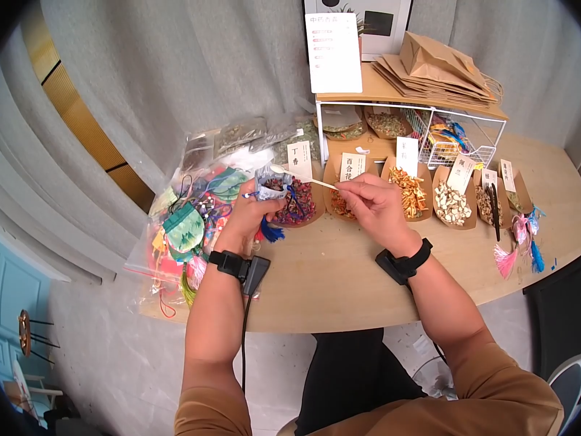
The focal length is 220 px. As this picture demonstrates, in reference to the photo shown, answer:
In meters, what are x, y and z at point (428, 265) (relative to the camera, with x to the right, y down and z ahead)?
(0.206, 0.072, 0.281)

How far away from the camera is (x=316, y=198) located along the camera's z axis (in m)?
0.47

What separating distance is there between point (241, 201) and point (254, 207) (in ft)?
0.11

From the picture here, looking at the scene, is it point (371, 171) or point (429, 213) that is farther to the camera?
point (371, 171)

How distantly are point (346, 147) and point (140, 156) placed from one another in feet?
1.74

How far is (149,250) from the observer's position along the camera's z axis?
440 millimetres

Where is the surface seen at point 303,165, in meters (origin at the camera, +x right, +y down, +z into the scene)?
(0.029, -0.117, 0.492)

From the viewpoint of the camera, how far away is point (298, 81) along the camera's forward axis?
511 mm

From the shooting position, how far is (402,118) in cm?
53.0

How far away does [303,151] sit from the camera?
0.50 metres

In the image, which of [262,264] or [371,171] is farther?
[371,171]

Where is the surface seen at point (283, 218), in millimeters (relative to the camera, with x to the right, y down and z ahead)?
(-13, 1, 437)

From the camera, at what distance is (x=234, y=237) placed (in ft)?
1.14

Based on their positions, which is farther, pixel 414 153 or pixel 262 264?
pixel 414 153

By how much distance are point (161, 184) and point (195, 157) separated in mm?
123

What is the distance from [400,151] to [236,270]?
0.44 metres

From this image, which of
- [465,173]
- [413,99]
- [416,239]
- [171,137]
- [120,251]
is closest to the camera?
[416,239]

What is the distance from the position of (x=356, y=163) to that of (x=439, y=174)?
21.6 cm

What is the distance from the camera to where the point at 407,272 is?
0.29 metres

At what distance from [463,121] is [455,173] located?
0.24m

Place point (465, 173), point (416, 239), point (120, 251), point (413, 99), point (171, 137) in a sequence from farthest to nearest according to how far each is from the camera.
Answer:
point (120, 251) > point (171, 137) > point (465, 173) > point (413, 99) > point (416, 239)

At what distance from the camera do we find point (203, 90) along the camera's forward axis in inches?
21.00

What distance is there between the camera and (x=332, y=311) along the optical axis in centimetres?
35.5
